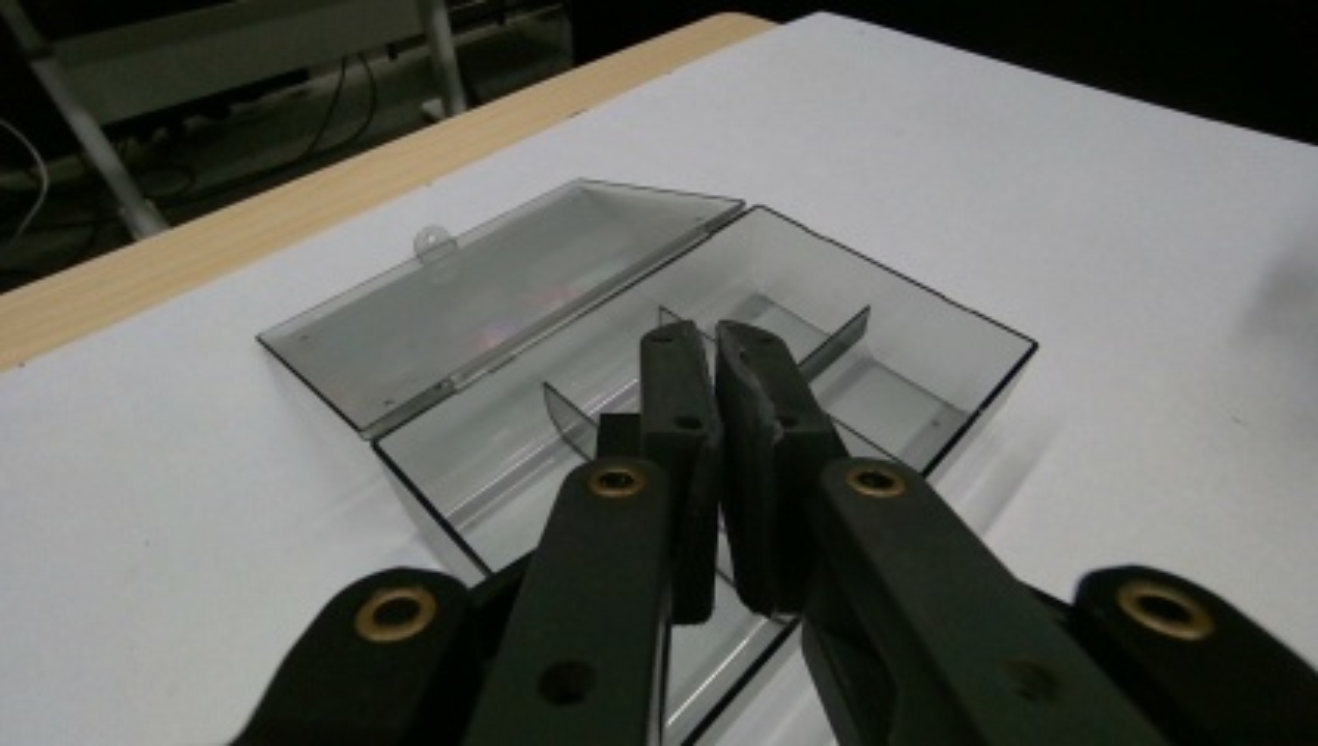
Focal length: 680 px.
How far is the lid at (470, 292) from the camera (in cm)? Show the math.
Actual span ≈ 18.0 cm
Edge pixels: (315, 388), (641, 187)
Apparent span = √((641 − 315)² + (388 − 187)²) = 383 px
Distance = focal length × actual span ÷ apparent span = 680 × 18.0 ÷ 383 = 32.0 cm
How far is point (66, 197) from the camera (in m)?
1.64
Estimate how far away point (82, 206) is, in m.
1.62
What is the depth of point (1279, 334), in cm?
29.4
